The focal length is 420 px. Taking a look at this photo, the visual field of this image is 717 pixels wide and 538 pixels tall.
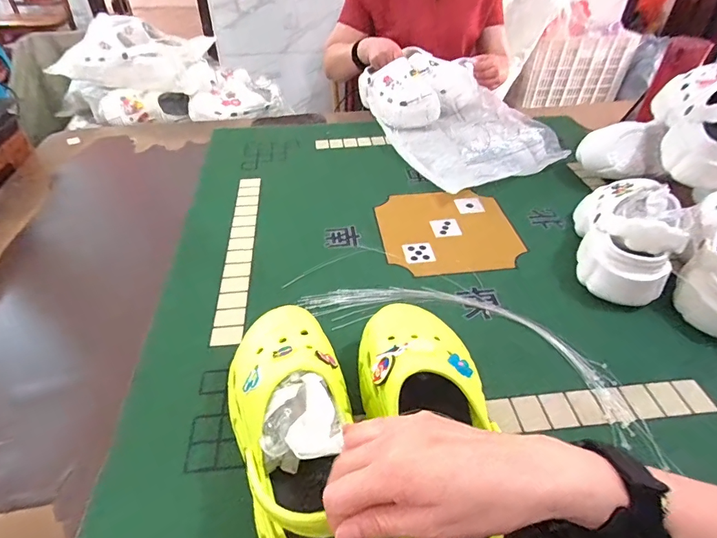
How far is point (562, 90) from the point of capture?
2.320m

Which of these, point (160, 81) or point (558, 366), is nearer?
point (558, 366)

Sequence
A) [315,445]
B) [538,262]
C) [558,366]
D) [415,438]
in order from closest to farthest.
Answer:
[415,438] < [315,445] < [558,366] < [538,262]

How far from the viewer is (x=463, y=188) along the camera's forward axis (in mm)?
742

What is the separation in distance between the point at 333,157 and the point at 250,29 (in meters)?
1.928

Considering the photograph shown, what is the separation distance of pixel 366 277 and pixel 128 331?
1.107ft

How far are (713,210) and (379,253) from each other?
0.479 metres

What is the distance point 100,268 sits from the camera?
65.9cm

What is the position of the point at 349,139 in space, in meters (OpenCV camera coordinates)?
(-0.020, -0.284, 0.919)

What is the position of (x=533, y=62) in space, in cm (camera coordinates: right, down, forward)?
(93.8, -110.6, 224.3)

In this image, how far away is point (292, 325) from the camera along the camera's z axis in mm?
430

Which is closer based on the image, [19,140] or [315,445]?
[315,445]

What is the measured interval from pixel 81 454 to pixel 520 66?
2.515 metres

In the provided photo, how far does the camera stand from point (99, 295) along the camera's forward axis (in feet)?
2.037

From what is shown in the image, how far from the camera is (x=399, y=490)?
23.1 centimetres

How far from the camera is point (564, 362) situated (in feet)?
1.598

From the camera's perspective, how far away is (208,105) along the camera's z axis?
3.456 feet

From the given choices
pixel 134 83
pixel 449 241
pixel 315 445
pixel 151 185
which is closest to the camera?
pixel 315 445

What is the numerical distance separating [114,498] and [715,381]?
674 millimetres

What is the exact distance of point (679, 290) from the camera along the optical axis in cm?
53.8

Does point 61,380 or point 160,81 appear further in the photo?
point 160,81

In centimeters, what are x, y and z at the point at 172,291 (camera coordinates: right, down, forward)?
(-24.8, 3.0, 55.9)

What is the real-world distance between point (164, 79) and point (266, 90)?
0.256m
